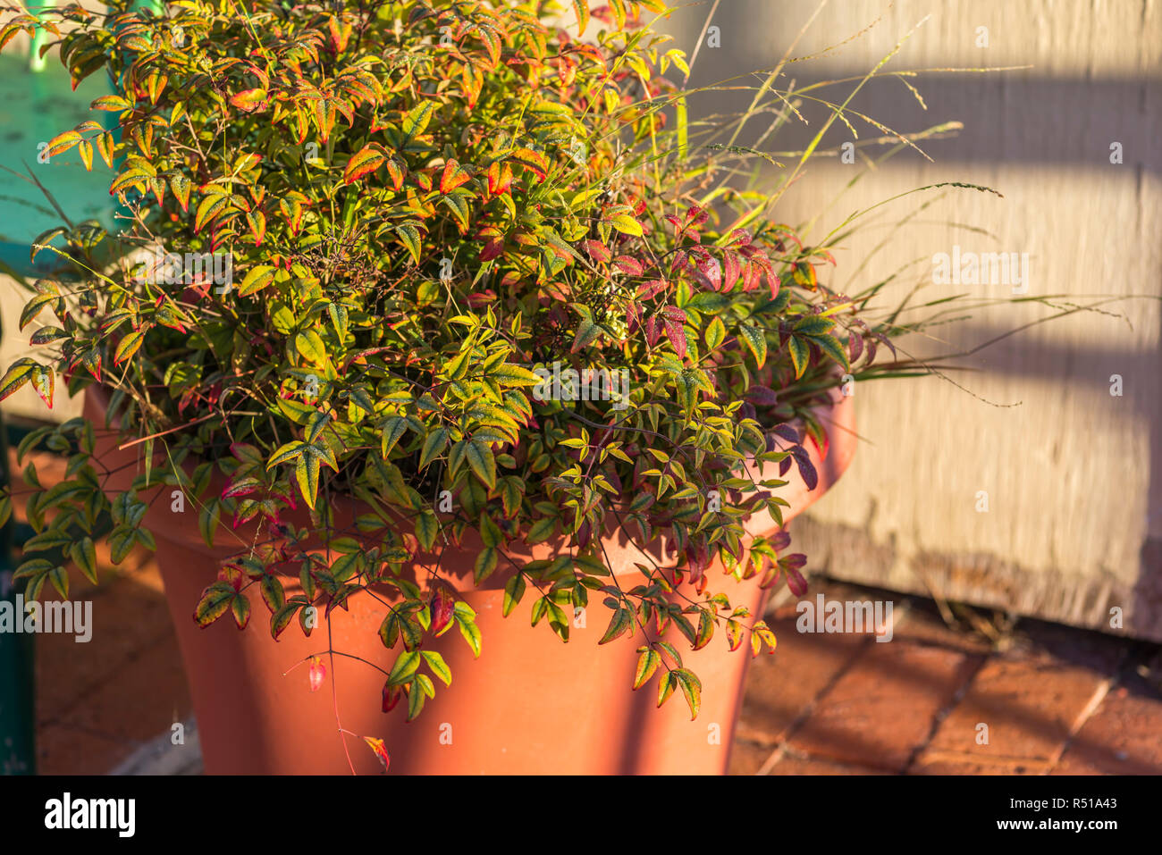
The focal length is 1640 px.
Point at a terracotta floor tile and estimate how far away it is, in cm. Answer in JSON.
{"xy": [1012, 716], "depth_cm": 127.5}
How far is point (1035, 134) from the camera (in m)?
1.22
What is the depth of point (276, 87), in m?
0.87
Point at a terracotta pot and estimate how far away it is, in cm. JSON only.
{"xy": [480, 700], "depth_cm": 93.3}
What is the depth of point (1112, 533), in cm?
129.3
